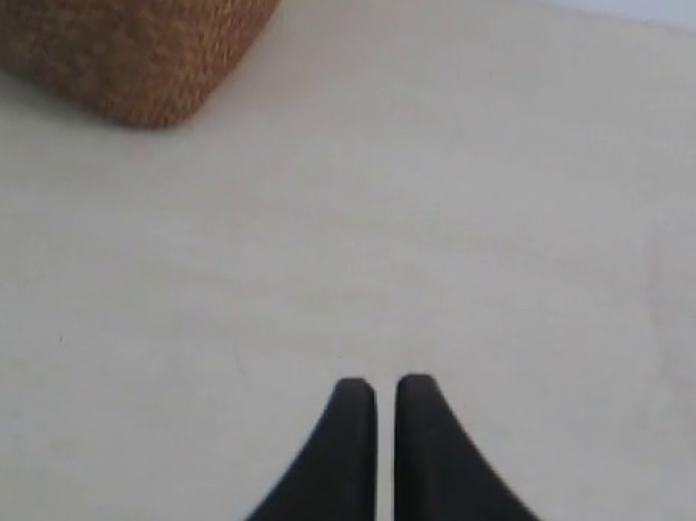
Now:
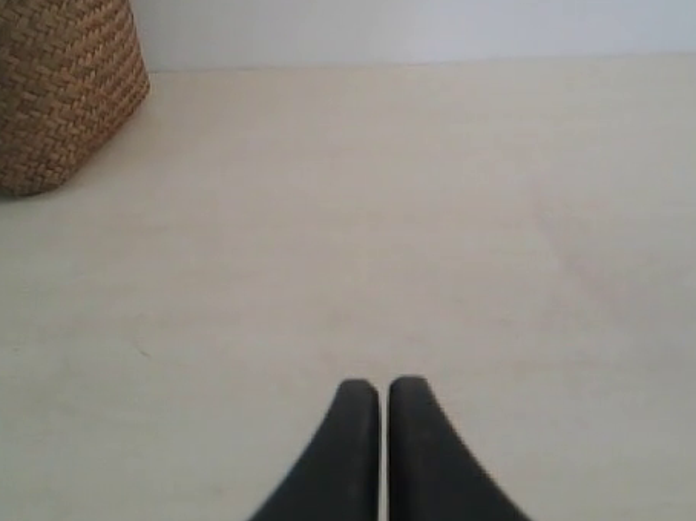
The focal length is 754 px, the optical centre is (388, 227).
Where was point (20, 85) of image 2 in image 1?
[156, 40]
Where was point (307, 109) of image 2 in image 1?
[442, 62]
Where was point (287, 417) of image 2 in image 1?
hidden
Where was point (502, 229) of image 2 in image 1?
[613, 293]
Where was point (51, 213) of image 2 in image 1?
[170, 161]
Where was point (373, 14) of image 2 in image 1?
out of view
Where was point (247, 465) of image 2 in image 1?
out of view
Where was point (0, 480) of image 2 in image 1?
[109, 493]
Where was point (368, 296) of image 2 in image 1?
[462, 353]
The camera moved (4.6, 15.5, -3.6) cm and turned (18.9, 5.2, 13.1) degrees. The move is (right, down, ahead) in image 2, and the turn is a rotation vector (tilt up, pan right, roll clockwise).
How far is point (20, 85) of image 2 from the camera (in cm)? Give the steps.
In image 1: (156, 40)
Lens distortion: small
With the camera's turn undone = (156, 40) rotated by (-18.9, -5.2, -13.1) degrees = (74, 355)
Disparity in y = 355 - 85 = 270 px
Pixels from centre = 355 - 227 = 128 px
Depth = (focal length * move down - pixels from centre * move ahead) / disparity = (754 * 15.5 - 128 * (-3.6)) / 270 = (11687 - (-460.8)) / 270 = 12147.8 / 270 = 45.0 cm
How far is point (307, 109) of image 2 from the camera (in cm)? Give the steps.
In image 1: (442, 62)
Lens distortion: small
With the camera's turn undone = (442, 62) rotated by (-18.9, -5.2, -13.1) degrees = (363, 312)
Disparity in y = 312 - 109 = 203 px
Pixels from centre = 312 - 227 = 85 px
Depth = (focal length * move down - pixels from centre * move ahead) / disparity = (754 * 15.5 - 85 * (-3.6)) / 203 = (11687 - (-306)) / 203 = 11993 / 203 = 59.1 cm
